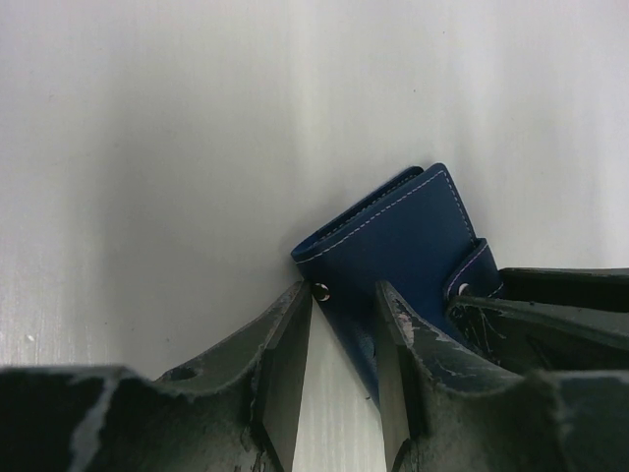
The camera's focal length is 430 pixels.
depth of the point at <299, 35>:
143 millimeters
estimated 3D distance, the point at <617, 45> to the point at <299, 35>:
215 millimeters
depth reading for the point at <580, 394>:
31 millimeters
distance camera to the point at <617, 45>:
239 millimeters
